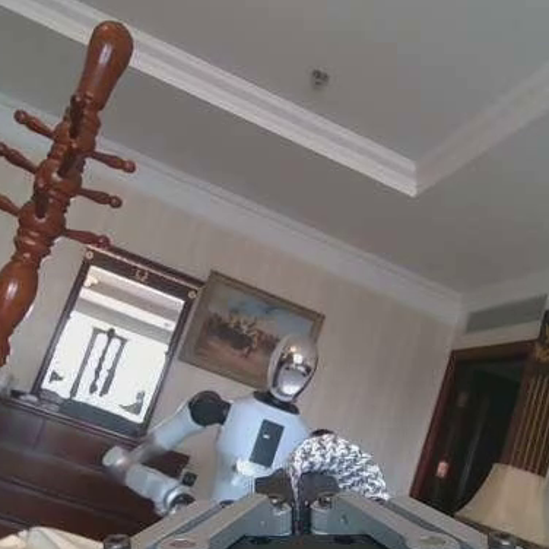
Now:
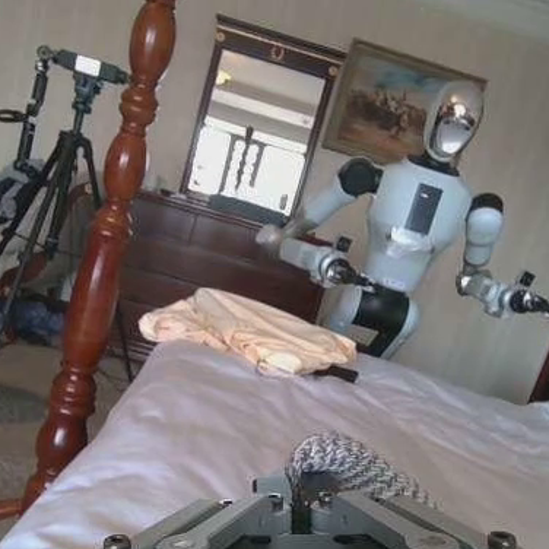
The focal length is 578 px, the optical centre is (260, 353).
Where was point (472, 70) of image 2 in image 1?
[312, 306]
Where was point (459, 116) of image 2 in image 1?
[297, 363]
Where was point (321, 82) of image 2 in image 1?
[181, 302]
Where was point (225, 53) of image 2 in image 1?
[93, 268]
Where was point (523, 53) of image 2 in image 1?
[353, 297]
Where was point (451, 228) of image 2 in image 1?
hidden
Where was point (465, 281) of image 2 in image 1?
hidden
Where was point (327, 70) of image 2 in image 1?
[187, 294]
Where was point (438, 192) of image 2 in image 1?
[280, 428]
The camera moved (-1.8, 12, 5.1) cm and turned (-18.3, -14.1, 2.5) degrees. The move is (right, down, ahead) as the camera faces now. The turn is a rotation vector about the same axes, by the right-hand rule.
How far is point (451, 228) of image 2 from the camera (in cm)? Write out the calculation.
In image 1: hidden, so can't triangulate
Depth by eye ≈ 173.3 cm
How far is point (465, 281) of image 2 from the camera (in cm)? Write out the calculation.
In image 1: hidden, so can't triangulate
Depth by eye ≈ 200.2 cm
